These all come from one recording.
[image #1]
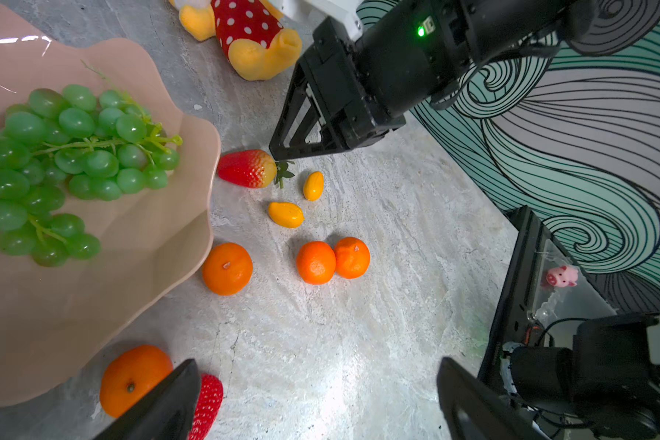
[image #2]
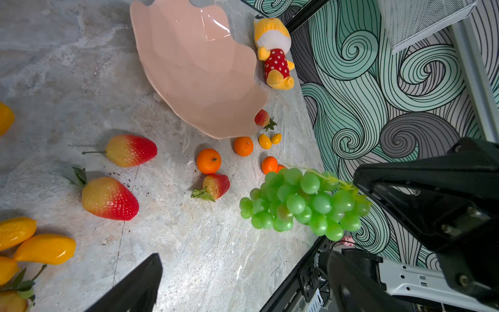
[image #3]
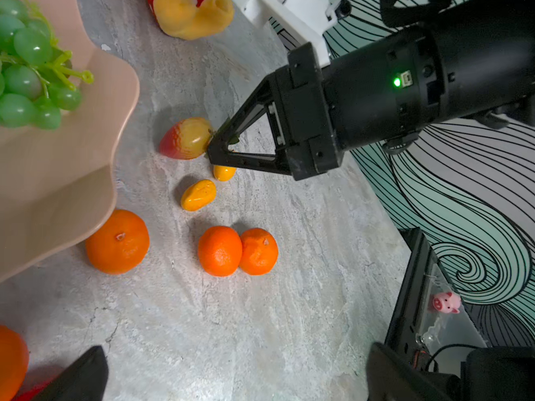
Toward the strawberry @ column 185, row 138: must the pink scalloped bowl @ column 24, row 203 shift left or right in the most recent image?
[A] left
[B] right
B
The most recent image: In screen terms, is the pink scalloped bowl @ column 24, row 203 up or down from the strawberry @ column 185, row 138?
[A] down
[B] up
A
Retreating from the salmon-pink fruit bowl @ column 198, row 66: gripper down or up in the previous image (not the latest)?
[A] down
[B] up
A
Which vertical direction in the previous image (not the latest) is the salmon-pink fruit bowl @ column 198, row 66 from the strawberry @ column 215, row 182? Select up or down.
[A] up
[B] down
A
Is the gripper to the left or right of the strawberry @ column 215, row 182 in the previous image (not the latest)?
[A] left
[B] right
B
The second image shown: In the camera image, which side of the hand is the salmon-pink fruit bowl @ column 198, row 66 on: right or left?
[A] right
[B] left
B
